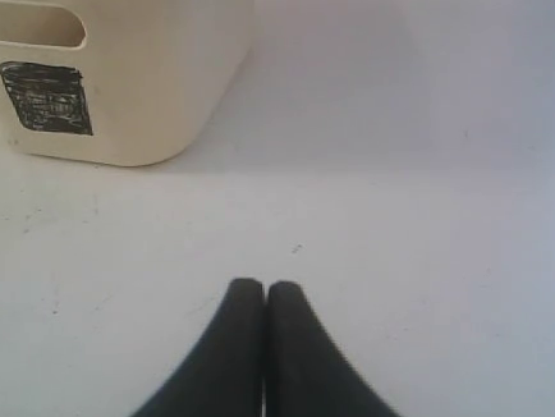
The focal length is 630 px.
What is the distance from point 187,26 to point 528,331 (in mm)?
240

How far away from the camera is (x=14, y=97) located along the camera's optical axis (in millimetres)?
373

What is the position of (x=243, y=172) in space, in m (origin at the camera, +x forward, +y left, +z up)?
(0.401, 0.022, 0.023)

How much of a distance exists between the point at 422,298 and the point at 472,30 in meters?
0.326

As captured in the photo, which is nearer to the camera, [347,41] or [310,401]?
[310,401]

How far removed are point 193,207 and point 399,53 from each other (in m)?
0.247

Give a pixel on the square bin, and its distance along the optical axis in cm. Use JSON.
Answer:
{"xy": [114, 40], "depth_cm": 33.3}

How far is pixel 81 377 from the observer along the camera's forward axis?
0.286 meters

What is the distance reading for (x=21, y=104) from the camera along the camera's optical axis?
0.376m

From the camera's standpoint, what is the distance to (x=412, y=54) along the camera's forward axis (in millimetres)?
519

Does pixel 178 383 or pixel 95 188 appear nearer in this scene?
pixel 178 383

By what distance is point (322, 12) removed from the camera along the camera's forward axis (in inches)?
23.57

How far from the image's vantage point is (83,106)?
0.368 metres

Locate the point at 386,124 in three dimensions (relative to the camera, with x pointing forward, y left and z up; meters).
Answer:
(0.436, -0.076, 0.058)

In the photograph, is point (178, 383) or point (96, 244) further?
point (96, 244)

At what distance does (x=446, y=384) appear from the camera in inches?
10.80

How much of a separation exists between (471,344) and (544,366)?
30 mm

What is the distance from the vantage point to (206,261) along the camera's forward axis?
338 millimetres
